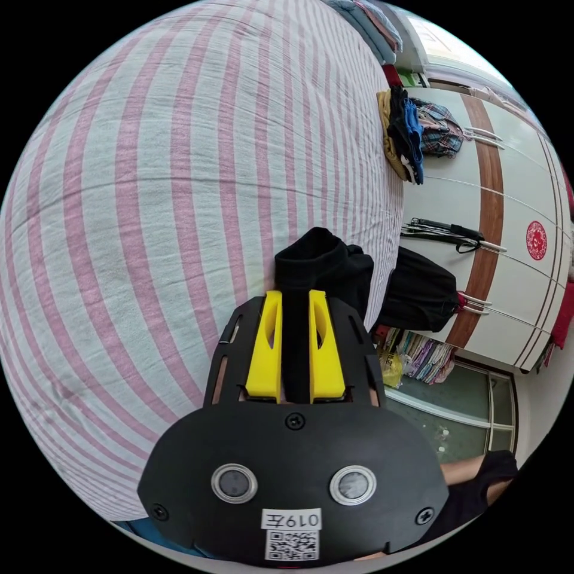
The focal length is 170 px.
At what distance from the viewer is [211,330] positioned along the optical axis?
5.44 inches

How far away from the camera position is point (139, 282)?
86 millimetres

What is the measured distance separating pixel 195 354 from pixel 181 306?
0.05 meters

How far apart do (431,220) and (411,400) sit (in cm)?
197.4

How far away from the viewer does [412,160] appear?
0.36m

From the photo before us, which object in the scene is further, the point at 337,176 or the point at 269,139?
the point at 337,176

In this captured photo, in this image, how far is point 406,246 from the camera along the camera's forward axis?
4.233ft

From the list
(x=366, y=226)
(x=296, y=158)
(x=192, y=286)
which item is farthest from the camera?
(x=366, y=226)

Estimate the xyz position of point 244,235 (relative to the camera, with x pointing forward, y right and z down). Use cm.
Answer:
(14.3, -3.9, -4.9)

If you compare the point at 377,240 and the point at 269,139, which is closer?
the point at 269,139

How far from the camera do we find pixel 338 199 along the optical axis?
0.829 feet

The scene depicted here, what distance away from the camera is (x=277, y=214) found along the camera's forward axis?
166 millimetres

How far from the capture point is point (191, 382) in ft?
0.43

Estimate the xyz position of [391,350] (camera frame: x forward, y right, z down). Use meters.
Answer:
(1.851, 1.326, 0.770)

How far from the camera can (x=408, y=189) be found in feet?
3.63

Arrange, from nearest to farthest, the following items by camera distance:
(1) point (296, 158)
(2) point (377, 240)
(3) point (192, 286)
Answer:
(3) point (192, 286) < (1) point (296, 158) < (2) point (377, 240)

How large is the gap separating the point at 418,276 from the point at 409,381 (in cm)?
147.1

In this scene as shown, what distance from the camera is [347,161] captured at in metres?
0.25

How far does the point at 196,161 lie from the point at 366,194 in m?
0.37

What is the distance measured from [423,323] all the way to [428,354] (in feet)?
2.10

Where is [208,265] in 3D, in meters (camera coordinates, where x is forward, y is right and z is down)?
(0.124, -0.064, -0.019)

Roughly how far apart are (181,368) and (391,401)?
2307 millimetres

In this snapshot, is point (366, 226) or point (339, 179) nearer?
point (339, 179)
